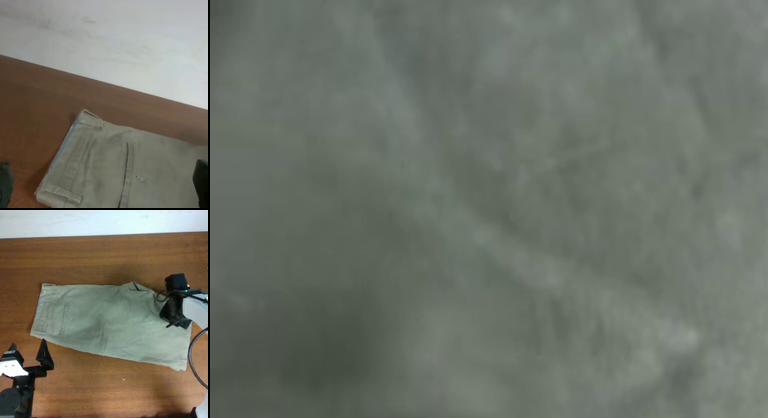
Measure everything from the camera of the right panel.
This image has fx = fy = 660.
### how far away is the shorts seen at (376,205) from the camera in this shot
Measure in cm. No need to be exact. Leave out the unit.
9

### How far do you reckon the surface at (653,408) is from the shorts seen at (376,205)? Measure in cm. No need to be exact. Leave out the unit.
5

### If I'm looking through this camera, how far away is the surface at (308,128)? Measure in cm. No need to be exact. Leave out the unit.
9

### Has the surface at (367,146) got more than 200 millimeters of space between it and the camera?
nope

